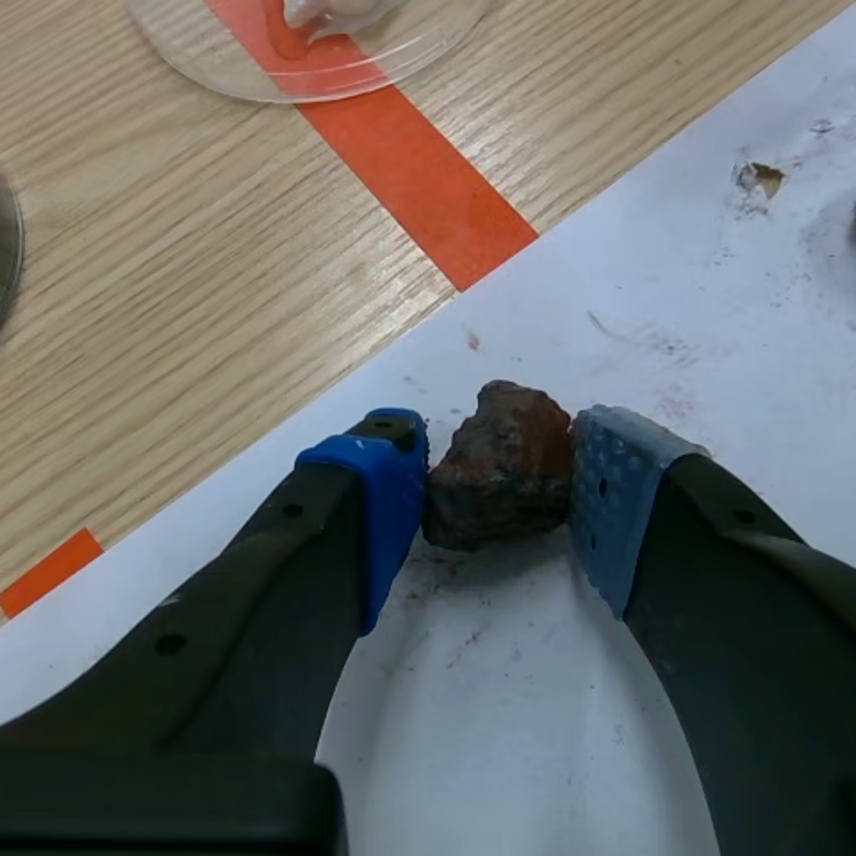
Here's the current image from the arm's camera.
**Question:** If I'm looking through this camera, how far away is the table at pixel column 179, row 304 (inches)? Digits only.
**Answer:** 5.4

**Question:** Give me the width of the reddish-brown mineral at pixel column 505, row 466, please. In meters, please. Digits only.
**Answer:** 0.025

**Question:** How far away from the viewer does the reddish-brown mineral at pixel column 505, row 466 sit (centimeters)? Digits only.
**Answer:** 12.2

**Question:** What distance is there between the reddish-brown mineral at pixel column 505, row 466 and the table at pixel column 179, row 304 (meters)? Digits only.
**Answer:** 0.072

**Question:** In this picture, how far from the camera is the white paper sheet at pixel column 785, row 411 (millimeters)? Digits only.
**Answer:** 124

